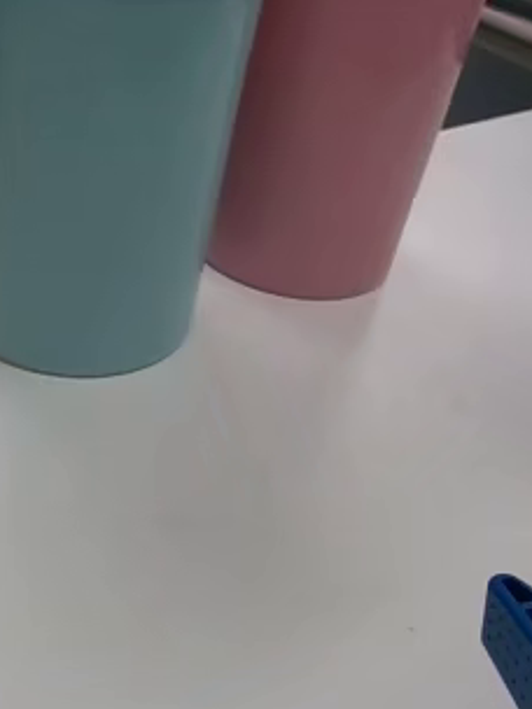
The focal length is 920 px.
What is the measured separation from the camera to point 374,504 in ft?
1.525

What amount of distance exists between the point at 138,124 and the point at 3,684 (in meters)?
0.247

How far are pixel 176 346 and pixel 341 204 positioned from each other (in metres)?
0.138

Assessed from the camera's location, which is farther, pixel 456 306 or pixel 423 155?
pixel 456 306

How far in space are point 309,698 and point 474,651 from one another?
7.9cm

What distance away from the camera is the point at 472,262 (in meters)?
0.713

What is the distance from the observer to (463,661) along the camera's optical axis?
0.391 m

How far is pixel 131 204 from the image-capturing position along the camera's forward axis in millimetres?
442

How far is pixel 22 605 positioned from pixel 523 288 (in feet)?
1.499

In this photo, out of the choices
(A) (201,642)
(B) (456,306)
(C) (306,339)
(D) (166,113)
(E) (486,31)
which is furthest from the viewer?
(E) (486,31)

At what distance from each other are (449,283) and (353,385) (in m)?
0.166

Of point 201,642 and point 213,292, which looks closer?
point 201,642

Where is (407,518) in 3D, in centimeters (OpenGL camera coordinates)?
(6.8, -8.1, -46.1)

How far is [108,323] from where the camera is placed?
0.484 m

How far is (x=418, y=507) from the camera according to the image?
1.540ft

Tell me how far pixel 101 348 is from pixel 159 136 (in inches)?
4.98

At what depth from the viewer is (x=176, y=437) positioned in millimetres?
479

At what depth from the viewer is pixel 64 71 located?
0.393 m

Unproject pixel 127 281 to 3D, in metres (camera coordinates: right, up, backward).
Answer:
(-0.072, 0.038, -0.470)

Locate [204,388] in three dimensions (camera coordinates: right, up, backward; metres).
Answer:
(-0.036, -0.019, -0.519)

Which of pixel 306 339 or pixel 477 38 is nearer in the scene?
pixel 306 339

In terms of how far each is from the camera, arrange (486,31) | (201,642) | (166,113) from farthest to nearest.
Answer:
(486,31)
(166,113)
(201,642)

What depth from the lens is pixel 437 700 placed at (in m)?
0.371
